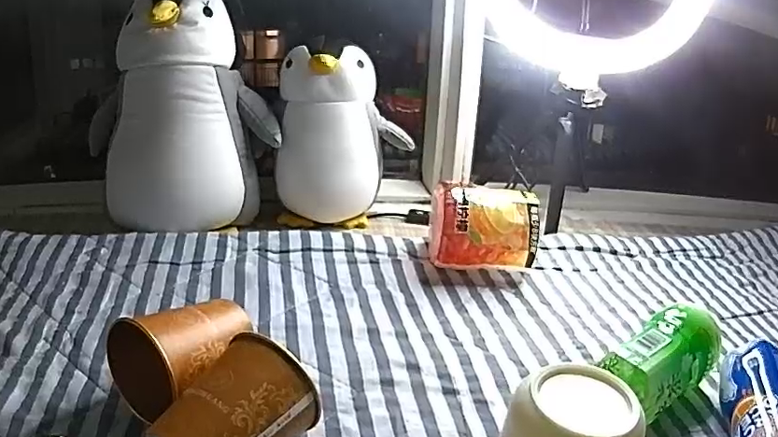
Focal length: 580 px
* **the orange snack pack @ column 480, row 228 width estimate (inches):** 3
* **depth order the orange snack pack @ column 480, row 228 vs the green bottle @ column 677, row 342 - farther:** orange snack pack
